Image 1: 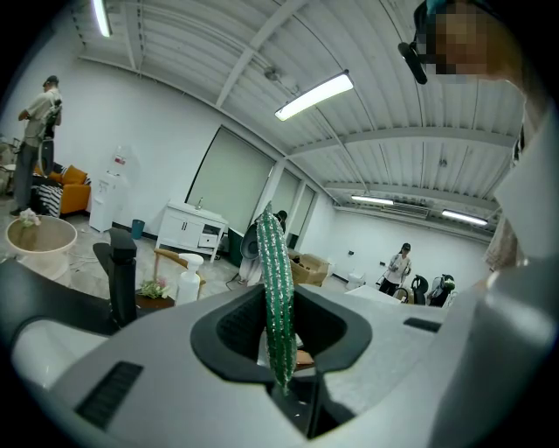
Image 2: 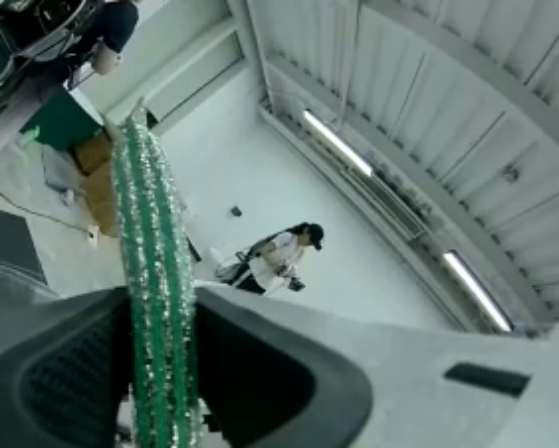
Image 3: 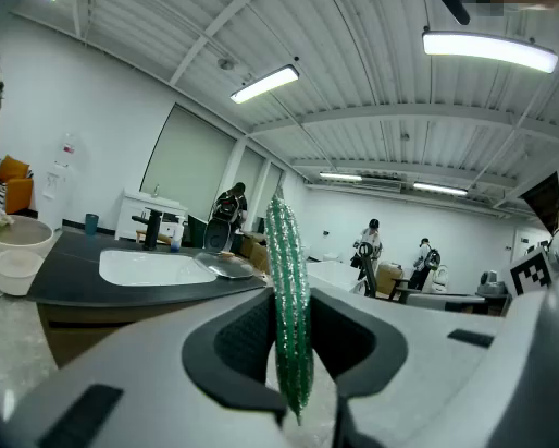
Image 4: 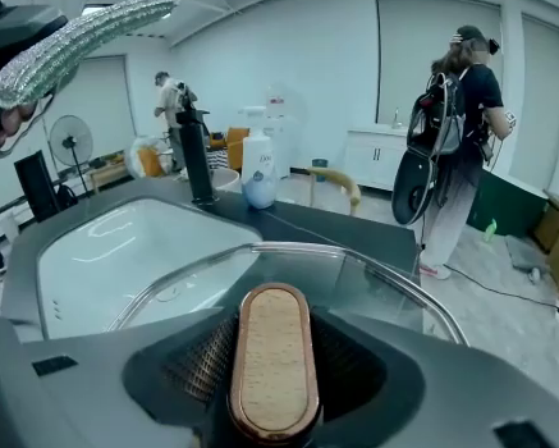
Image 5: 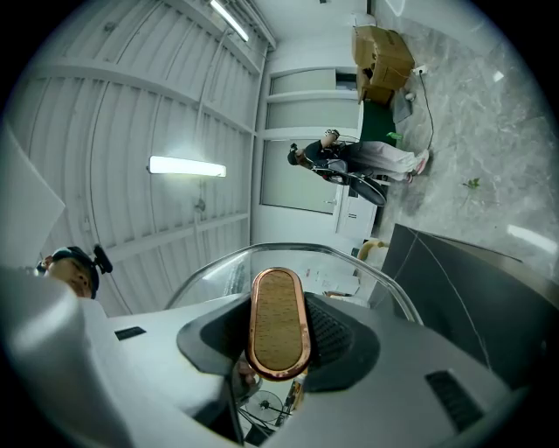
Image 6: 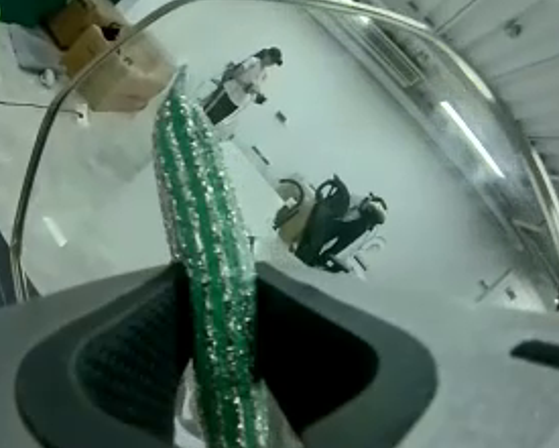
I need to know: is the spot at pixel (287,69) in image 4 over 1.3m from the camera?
yes
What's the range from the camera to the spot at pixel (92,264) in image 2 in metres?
1.82m
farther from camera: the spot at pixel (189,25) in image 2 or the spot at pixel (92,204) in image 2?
the spot at pixel (189,25) in image 2
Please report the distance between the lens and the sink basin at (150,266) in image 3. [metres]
0.55m
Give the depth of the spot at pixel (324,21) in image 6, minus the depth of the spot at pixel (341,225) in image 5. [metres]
1.73m
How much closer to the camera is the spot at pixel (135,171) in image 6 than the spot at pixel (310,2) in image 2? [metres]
0.58m
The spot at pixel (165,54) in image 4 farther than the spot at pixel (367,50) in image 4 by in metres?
1.16m
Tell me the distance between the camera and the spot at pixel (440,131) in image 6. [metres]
4.21m
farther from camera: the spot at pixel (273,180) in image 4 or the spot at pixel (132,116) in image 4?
the spot at pixel (132,116) in image 4
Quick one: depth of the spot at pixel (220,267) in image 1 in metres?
2.11m
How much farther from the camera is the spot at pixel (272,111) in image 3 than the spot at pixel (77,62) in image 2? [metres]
1.79m
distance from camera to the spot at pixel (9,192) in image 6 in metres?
1.02m
